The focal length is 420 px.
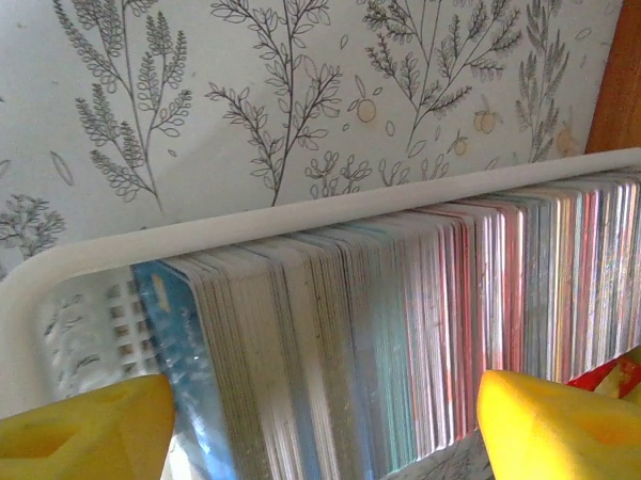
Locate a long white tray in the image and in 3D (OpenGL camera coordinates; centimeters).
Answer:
[298,222], at (-0.6, 0.5, -12.2)

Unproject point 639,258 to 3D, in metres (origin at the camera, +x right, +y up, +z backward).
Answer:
(0.141, -0.008, -0.182)

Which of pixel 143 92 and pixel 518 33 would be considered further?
pixel 518 33

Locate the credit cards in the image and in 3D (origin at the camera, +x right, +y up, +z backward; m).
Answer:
(404, 331), at (0.026, -0.028, -0.128)

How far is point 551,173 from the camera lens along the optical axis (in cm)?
16.8

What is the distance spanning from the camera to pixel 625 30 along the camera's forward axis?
0.735 ft

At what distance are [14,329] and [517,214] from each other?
149 millimetres

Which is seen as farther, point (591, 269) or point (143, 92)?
point (591, 269)

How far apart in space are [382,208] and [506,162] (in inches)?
4.41

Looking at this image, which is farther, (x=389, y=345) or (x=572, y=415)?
(x=389, y=345)

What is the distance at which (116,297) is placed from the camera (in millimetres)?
141

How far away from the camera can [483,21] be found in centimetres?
18.6

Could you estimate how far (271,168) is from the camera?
0.157 metres

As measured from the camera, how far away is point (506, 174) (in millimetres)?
158

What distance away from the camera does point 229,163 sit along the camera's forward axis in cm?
15.0

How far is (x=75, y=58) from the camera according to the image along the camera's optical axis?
0.403 feet

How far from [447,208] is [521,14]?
0.404ft

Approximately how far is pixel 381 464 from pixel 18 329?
11.2cm

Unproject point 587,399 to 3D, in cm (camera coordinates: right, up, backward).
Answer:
(4.7, -2.8, -7.3)
